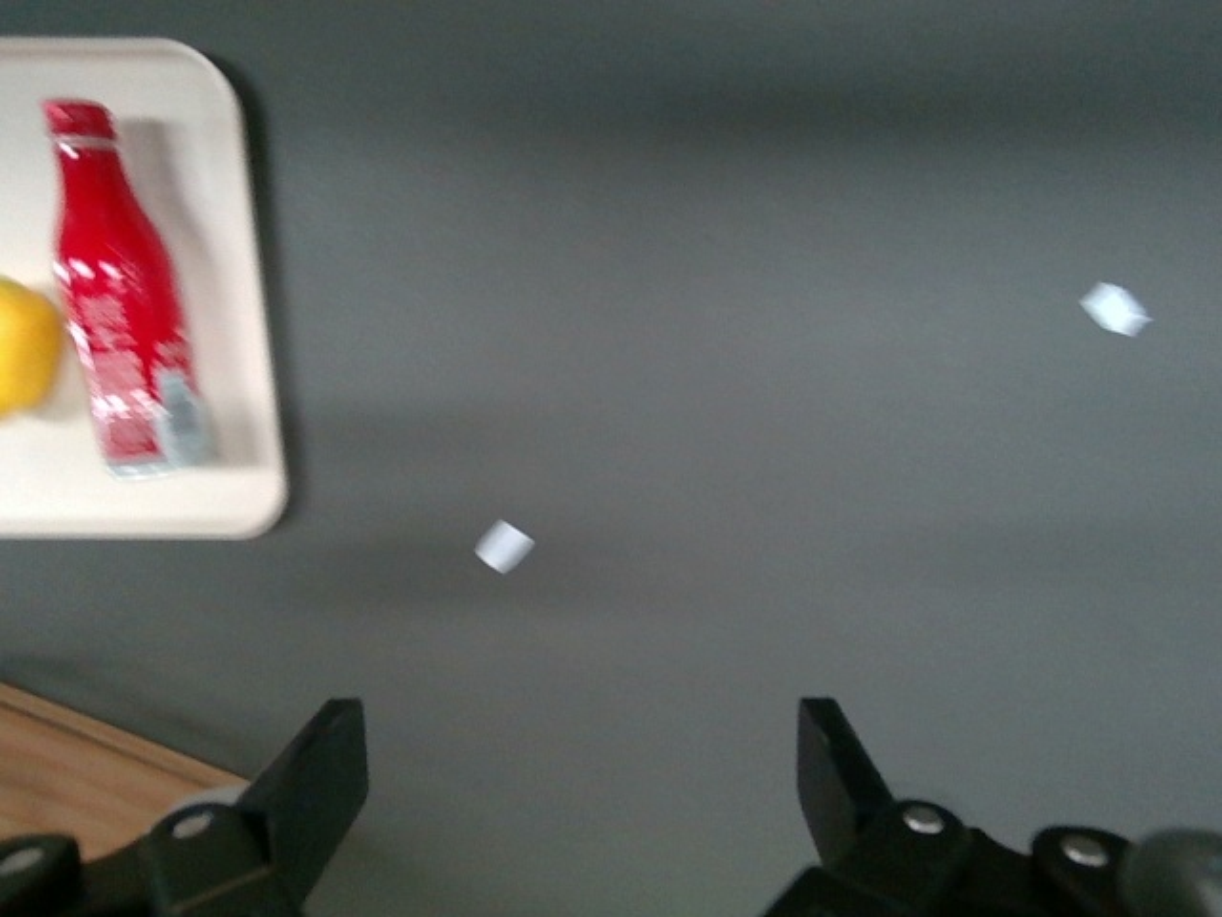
| the bottle @ (x=111, y=262) depth | 0.370m |
| the bottle @ (x=111, y=262) size along longest axis | 0.188m |
| real distance the tray @ (x=176, y=109) to the bottle @ (x=111, y=262) | 0.093m |
